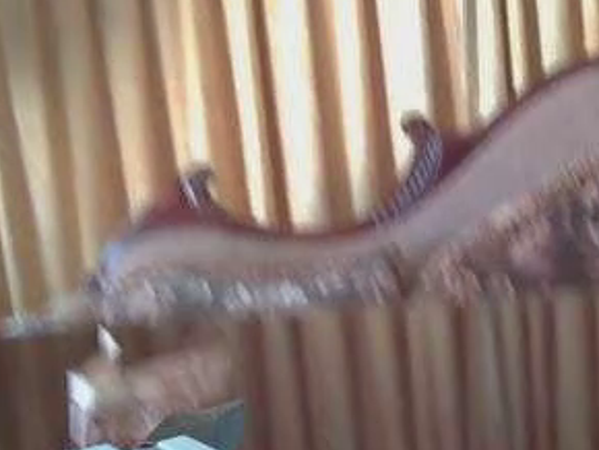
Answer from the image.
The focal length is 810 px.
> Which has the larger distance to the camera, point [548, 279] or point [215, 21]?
Seen from the camera, of point [548, 279] and point [215, 21] the further one is point [215, 21].
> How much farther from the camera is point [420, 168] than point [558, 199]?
With point [558, 199] set to zero depth, point [420, 168] sits at 1.1 ft.
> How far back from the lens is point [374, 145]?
The depth of point [374, 145] is 8.4 ft.
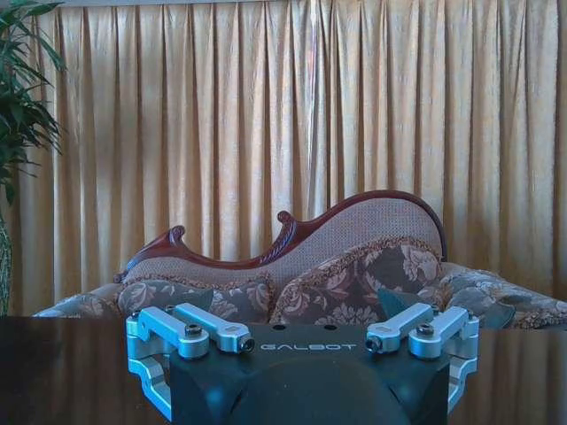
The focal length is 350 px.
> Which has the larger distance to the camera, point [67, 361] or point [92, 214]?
Seen from the camera, of point [67, 361] and point [92, 214] the further one is point [92, 214].
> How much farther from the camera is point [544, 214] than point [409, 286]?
With point [409, 286] set to zero depth, point [544, 214] sits at 2.6 ft.
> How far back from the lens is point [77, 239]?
The depth of point [77, 239] is 7.9 ft.
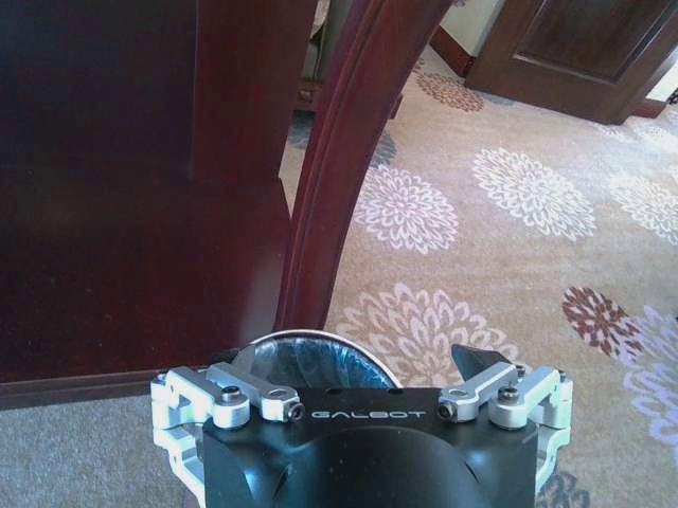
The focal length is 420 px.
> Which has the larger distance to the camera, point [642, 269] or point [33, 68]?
Seen from the camera, of point [642, 269] and point [33, 68] the further one is point [642, 269].
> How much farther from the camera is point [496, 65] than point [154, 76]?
With point [154, 76] set to zero depth, point [496, 65] sits at 3.5 ft.
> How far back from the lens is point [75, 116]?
The depth of point [75, 116] is 2.3 ft.
